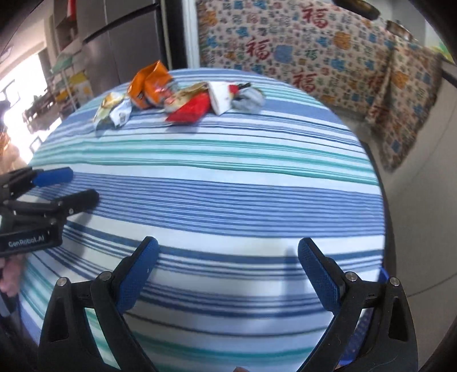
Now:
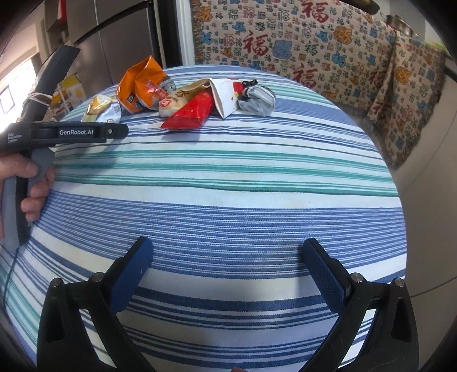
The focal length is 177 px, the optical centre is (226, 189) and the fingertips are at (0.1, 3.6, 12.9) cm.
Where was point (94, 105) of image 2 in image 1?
[108, 100]
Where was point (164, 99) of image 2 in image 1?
[169, 98]
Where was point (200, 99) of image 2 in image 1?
[199, 98]
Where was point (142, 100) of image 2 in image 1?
[150, 98]
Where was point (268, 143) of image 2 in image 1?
[256, 135]
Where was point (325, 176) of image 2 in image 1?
[304, 163]
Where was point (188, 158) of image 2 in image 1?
[187, 145]
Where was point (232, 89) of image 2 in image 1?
[228, 91]
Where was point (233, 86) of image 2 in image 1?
[228, 88]
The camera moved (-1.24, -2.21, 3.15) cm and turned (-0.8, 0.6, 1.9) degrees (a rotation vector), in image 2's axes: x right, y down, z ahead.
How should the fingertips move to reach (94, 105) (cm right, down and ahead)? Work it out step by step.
In image 1: (108, 100)
Lens distortion: too large to triangulate
Depth by eye ≈ 16.2 cm
Right of the camera ≈ -17.1 cm
Down from the camera ≈ -10.8 cm
Offset = (right, down, depth) - fingertips = (-17.1, -10.8, 16.2) - (0.1, 3.6, 12.9) = (-17.2, -14.4, 3.3) cm
Between the fingers? no
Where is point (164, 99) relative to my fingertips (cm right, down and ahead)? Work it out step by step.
In image 1: (169, 98)
Lens distortion: too large to triangulate
Depth by eye ≈ 18.9 cm
Right of the camera ≈ -7.7 cm
Down from the camera ≈ -11.1 cm
Offset = (right, down, depth) - fingertips = (-7.7, -11.1, 18.9) - (0.1, 3.6, 12.9) = (-7.8, -14.7, 6.0) cm
Between the fingers? no
